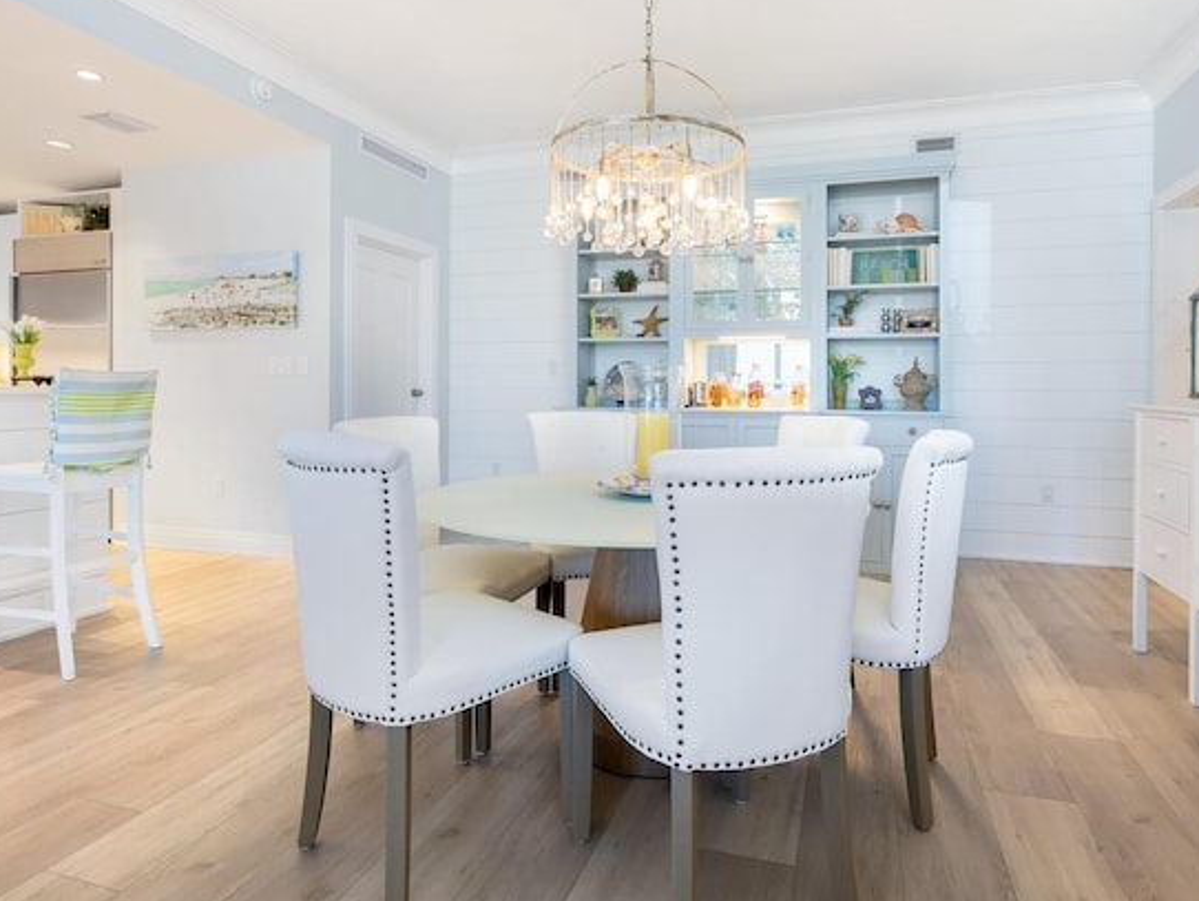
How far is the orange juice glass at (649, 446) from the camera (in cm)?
221.1
